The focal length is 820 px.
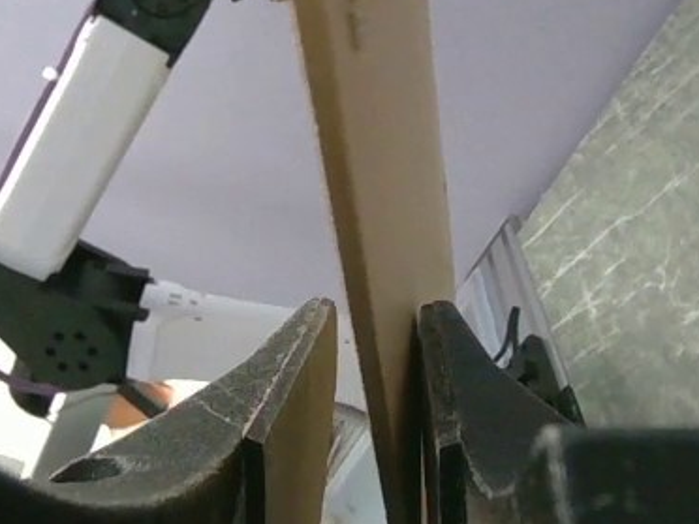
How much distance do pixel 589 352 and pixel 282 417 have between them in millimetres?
604

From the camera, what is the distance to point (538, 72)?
81.1 cm

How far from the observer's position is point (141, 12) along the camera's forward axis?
0.488 meters

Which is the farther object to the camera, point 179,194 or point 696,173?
point 179,194

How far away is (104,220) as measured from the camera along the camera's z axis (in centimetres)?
90.7

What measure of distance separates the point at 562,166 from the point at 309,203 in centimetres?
27.9

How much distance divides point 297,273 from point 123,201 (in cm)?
20.5

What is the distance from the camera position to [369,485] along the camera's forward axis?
0.966 meters

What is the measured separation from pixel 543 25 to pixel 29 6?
505mm

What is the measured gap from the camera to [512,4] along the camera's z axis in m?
0.776

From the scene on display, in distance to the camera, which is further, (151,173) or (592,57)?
(151,173)

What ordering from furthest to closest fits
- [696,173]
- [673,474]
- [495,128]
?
[495,128], [696,173], [673,474]

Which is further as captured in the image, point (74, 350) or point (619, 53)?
point (619, 53)

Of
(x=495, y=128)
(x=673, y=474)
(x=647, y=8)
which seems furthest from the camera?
(x=495, y=128)

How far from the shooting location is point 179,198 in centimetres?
89.3

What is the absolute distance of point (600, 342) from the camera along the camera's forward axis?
0.653 meters

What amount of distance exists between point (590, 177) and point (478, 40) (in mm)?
176

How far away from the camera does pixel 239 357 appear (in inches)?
23.61

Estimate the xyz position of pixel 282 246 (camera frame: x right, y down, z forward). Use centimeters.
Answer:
(-7.3, -1.8, 92.1)

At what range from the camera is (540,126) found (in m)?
0.842

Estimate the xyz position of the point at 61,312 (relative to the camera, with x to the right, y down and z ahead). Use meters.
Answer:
(-0.190, 0.033, 0.558)

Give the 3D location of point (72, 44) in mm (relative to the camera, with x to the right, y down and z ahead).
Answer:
(-168, -133, 502)

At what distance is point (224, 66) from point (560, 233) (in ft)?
1.220
